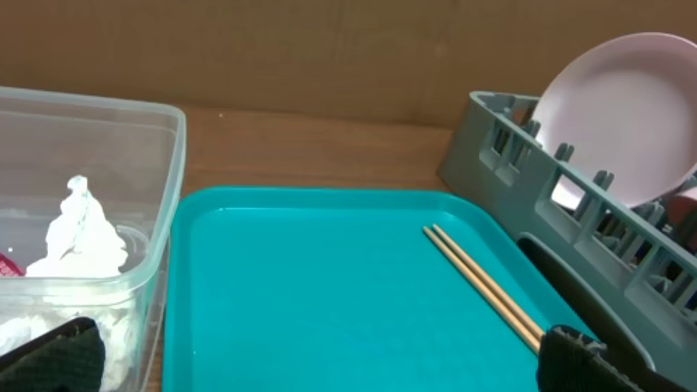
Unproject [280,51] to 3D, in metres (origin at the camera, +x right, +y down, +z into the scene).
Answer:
(-0.087, -0.183, 0.568)

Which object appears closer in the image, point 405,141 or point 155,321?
point 155,321

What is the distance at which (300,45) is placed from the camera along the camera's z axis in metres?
0.57

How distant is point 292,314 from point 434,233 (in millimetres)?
172

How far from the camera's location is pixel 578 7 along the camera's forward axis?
2.070 feet

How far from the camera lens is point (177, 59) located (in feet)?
1.79

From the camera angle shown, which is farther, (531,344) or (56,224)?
(531,344)

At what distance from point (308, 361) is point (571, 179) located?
255mm

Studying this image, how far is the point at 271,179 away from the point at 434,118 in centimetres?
30.9

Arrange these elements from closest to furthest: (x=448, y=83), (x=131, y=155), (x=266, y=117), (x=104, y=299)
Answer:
(x=104, y=299) < (x=131, y=155) < (x=266, y=117) < (x=448, y=83)

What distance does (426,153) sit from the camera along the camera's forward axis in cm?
59.8

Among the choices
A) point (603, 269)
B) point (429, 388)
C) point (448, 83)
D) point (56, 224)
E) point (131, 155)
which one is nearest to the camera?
point (56, 224)

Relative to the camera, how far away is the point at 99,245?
0.28 metres

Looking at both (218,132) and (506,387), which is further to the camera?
(218,132)

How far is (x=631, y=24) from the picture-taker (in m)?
0.67

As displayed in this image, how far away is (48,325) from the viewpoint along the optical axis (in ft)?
0.62

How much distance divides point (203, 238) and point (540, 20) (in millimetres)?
536

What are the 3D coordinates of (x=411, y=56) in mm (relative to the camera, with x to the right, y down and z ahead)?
(83, -187, 613)

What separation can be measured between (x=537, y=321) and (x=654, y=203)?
0.503 ft

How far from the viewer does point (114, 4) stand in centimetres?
49.5

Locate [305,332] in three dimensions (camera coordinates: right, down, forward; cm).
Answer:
(-3.0, 9.2, 31.0)

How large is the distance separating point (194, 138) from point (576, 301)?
1.335ft

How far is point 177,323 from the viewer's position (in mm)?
282
